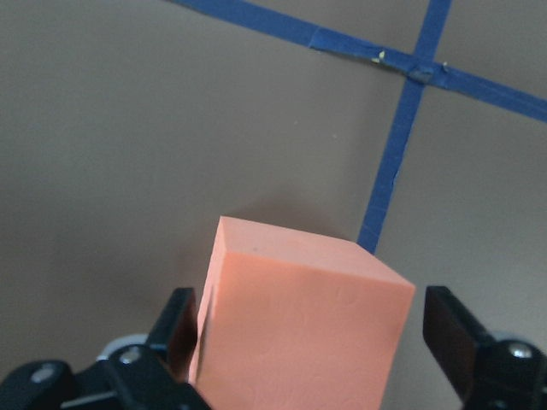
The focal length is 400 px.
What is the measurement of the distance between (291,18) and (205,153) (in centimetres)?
6.7

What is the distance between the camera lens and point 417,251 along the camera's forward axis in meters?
0.191

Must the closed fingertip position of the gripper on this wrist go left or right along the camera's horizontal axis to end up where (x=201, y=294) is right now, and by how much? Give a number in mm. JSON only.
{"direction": "left", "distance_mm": 47}

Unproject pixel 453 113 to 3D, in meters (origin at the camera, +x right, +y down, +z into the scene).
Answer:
(0.080, -0.042, 0.184)

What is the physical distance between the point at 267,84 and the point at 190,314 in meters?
0.098

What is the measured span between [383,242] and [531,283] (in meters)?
0.084

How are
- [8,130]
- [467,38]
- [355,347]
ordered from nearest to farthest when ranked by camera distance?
[355,347], [8,130], [467,38]

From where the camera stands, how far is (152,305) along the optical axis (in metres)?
0.176

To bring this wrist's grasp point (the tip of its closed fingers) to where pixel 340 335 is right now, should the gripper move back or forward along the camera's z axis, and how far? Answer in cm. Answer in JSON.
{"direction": "back", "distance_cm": 3.5}

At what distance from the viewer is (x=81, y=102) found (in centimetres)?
16.0

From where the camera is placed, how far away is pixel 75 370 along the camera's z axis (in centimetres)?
17.5

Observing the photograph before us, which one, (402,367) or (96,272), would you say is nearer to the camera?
(96,272)

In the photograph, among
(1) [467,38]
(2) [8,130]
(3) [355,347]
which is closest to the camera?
(3) [355,347]

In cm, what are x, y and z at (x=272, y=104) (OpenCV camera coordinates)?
(-0.4, -4.3, 17.1)

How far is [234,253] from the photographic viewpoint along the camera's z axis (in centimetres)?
11.8

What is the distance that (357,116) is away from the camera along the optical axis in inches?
7.00

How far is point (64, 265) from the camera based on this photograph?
0.552 feet

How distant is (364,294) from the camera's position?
124 mm

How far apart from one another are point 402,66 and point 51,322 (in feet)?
0.619

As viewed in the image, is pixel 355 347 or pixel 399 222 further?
pixel 399 222

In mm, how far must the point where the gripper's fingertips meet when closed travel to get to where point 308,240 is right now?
24

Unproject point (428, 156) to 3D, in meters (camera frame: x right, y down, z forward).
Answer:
(0.069, -0.022, 0.185)

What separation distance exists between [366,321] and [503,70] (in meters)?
0.138

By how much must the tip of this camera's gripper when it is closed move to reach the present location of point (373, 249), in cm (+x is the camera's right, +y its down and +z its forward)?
(3.2, -1.7, 2.8)

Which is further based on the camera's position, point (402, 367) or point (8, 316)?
point (402, 367)

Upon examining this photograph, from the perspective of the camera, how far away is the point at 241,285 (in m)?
0.119

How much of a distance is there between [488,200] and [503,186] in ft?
0.033
